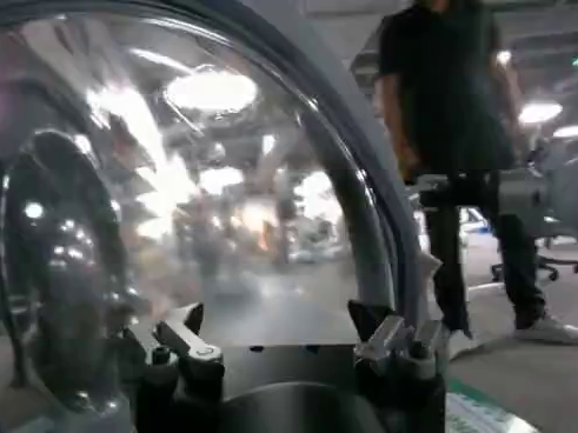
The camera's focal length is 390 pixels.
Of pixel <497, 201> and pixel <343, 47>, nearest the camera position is pixel <497, 201>.
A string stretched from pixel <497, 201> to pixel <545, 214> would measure 6.3 centimeters.
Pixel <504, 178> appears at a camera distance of 59.8 centimeters.
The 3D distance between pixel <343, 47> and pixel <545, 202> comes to 638.4 centimeters.
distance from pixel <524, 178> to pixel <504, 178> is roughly 2.5 centimeters
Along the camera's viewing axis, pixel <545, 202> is 56.6 centimeters out.
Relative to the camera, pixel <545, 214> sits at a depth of 56.7 centimeters.
